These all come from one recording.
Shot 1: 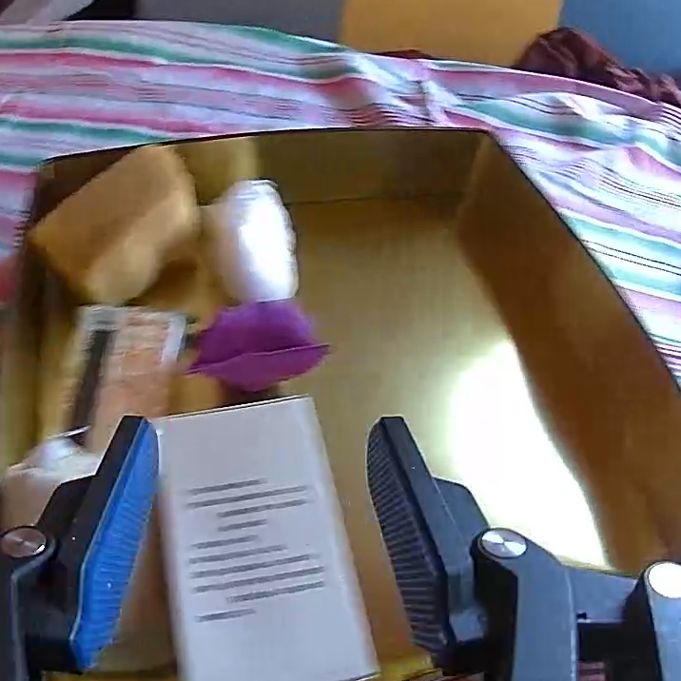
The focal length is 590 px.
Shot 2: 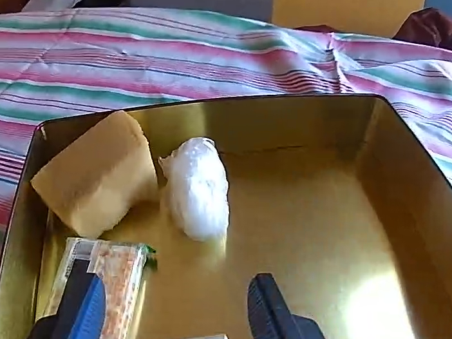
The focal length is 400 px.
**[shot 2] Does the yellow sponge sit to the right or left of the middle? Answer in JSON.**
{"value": "left"}

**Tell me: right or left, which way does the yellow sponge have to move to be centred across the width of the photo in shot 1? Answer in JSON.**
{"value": "right"}

